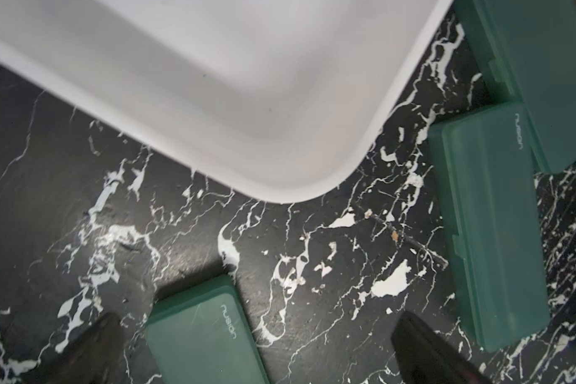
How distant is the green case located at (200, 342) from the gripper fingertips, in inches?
5.4
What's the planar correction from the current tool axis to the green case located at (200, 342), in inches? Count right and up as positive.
[-1.7, -4.4]
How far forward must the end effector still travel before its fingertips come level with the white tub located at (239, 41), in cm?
15.7
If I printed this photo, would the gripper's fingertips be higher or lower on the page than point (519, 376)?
higher
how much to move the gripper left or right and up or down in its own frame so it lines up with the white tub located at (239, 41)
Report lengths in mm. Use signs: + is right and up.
[-14, 73]
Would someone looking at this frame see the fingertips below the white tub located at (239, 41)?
yes
